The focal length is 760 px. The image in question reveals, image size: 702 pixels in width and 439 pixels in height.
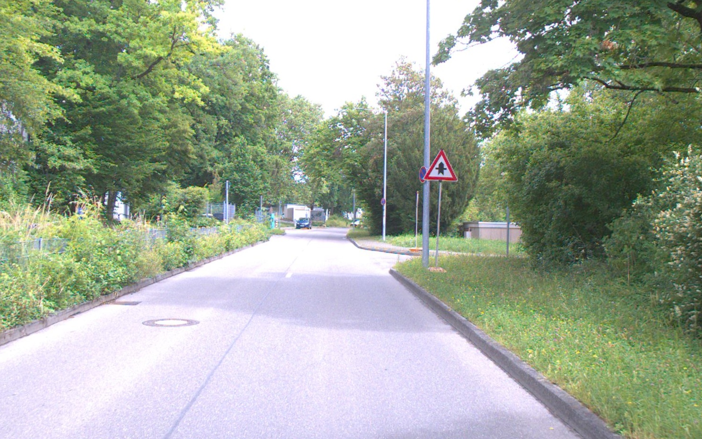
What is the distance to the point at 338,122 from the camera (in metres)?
61.5

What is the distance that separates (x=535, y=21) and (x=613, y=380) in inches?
285

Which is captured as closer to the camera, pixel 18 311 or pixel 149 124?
pixel 18 311

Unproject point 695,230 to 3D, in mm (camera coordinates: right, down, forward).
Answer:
(3713, 110, 8318)

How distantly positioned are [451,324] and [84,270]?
5.69m

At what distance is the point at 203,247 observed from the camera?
2297 centimetres

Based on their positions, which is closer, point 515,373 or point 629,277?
point 515,373

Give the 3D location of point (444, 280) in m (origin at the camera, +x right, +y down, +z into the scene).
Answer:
(1.81, 1.14, 14.93)

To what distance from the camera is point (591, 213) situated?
1730cm

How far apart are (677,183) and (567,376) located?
10.7 ft

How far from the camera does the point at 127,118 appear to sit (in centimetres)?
3746

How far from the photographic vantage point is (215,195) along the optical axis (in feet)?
243

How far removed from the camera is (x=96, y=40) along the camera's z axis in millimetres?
33593

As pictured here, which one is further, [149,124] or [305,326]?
[149,124]

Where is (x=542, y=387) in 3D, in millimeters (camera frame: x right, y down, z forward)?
(1690, 1408, 6769)

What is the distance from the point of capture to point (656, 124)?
58.9 ft

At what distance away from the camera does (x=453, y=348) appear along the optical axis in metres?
9.01

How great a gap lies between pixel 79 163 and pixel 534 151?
2040cm

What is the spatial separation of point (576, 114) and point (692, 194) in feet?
45.2

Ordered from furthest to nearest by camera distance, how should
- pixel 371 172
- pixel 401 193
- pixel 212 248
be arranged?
pixel 371 172
pixel 401 193
pixel 212 248

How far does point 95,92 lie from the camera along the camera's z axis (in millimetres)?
33370

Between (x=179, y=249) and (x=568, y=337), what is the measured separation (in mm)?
12885

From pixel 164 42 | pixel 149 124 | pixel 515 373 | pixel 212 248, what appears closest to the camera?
pixel 515 373
